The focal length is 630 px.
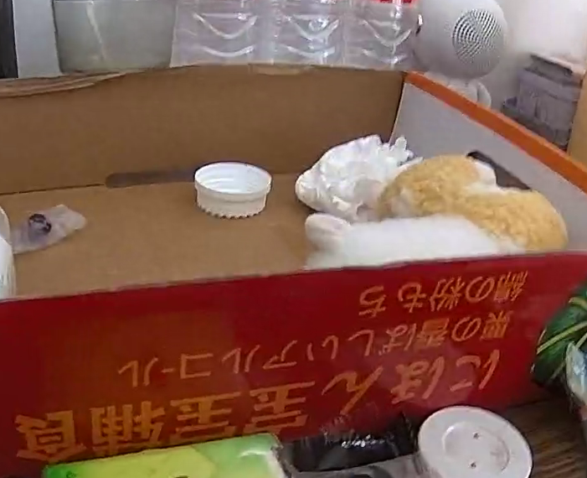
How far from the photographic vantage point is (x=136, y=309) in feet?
0.465

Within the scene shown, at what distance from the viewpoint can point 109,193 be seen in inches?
13.58

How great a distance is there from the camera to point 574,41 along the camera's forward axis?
0.589 meters

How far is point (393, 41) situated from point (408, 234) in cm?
28.2

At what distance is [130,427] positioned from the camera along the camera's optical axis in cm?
16.1

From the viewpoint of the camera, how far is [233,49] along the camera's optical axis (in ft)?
1.398

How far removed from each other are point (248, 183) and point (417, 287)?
0.592 feet

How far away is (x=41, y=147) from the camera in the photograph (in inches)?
13.07

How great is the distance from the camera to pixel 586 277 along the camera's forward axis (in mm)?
196

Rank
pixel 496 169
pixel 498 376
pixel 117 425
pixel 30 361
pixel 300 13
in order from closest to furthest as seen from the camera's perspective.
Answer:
pixel 30 361 < pixel 117 425 < pixel 498 376 < pixel 496 169 < pixel 300 13

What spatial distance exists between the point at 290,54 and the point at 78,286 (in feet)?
0.839

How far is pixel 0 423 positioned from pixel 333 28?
38.0 centimetres

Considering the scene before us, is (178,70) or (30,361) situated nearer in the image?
(30,361)

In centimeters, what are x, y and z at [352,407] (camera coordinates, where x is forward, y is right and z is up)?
(18.9, 1.9, -5.1)

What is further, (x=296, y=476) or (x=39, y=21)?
(x=39, y=21)

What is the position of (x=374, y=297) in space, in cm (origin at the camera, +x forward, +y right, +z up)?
(16.6, 2.2, -1.5)

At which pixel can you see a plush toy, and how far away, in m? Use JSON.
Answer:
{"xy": [454, 222], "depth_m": 0.235}

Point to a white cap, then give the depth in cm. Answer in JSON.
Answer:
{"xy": [234, 188], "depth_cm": 32.8}

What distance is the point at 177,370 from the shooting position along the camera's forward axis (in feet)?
0.512

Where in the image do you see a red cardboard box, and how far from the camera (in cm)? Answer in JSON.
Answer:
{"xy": [159, 356], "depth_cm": 15.2}
